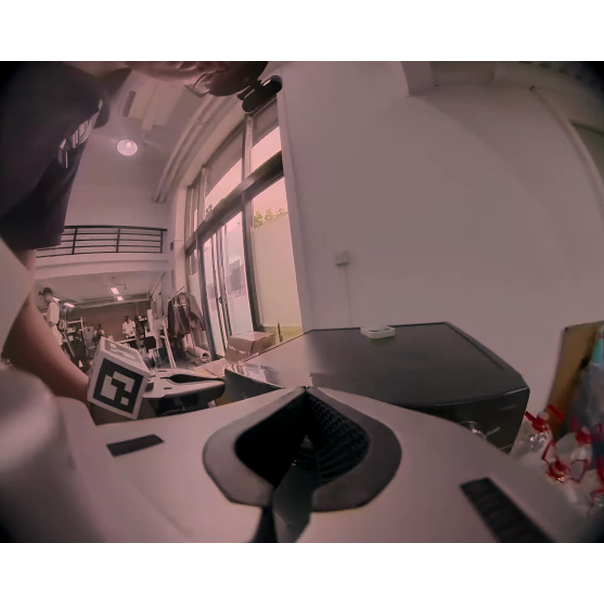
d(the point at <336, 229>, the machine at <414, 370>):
1.00 metres.
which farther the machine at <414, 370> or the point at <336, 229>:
The point at <336, 229>.
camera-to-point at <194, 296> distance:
3.06 metres.
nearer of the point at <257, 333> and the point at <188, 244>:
The point at <257, 333>.
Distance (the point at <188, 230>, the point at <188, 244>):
0.51 metres.
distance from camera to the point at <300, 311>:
1.24 metres.
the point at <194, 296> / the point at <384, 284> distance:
3.46 metres.
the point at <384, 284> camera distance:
0.89 metres.
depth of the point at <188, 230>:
3.60 metres.
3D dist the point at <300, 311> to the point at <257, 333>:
0.76 metres.
